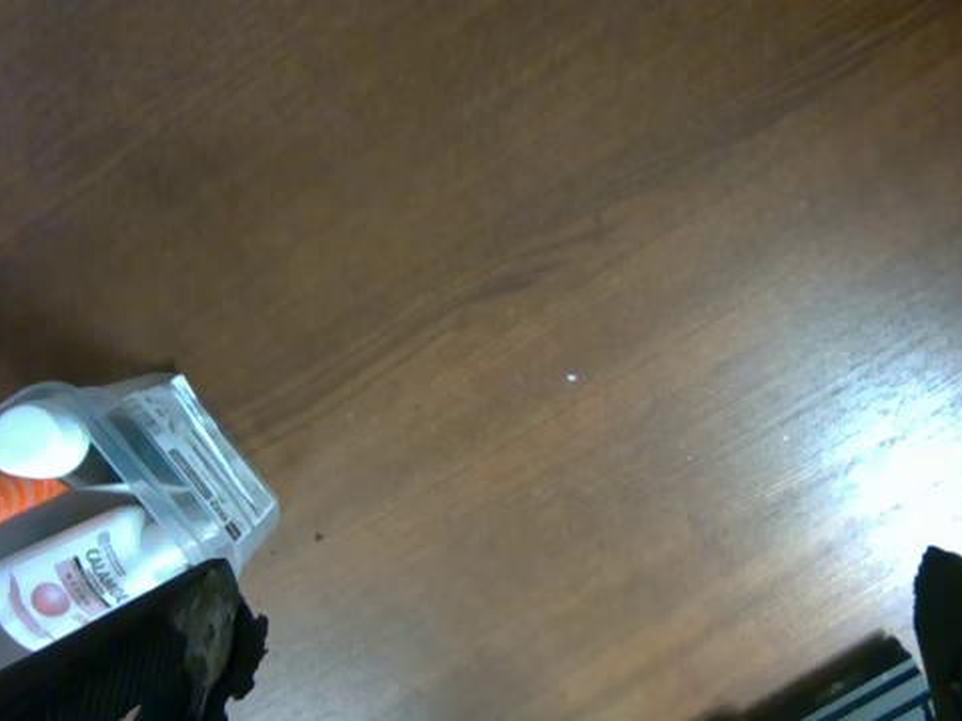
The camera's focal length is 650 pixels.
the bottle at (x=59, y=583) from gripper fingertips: 39 cm
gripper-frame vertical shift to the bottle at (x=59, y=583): down 19 cm
